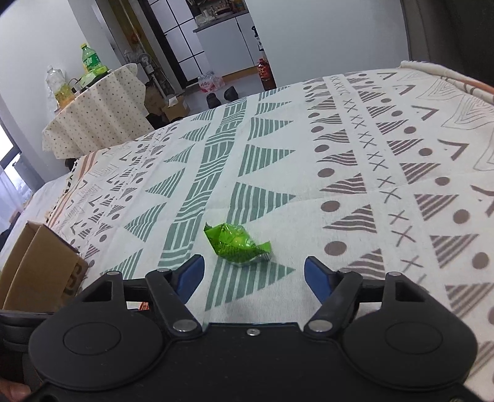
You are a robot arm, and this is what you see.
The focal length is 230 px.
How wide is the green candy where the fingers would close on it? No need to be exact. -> Close to 3 cm.
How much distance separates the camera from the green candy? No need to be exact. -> It's about 18 cm away.
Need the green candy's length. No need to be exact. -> I'd guess 6 cm.
